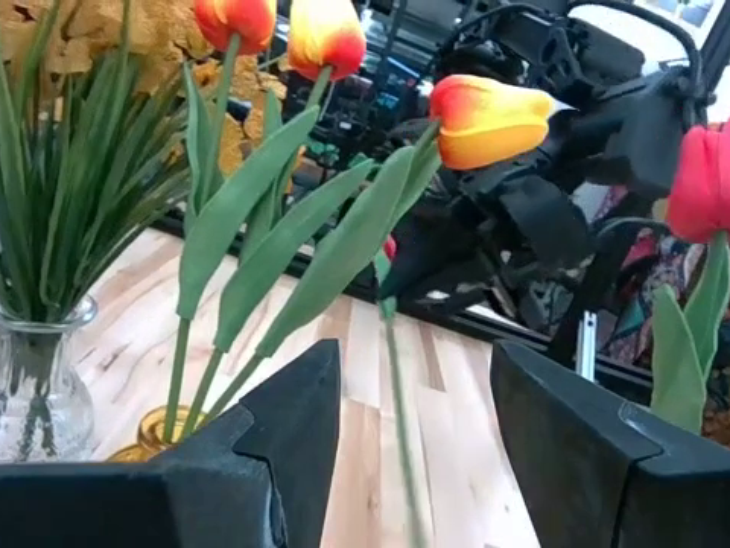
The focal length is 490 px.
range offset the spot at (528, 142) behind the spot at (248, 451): 12.4 cm
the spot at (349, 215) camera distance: 17.9 cm
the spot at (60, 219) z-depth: 23.3 cm
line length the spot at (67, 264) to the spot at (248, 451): 22.7 cm
